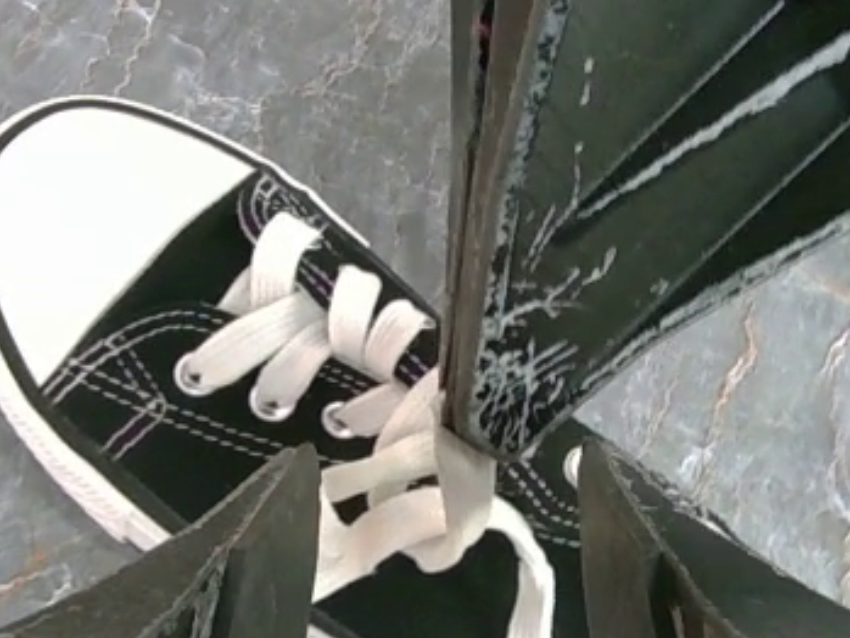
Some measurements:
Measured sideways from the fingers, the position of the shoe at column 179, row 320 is 5.9 cm left.
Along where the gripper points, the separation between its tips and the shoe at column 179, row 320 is 5.5 cm.
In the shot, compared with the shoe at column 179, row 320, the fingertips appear lower.
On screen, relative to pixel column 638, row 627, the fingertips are higher.
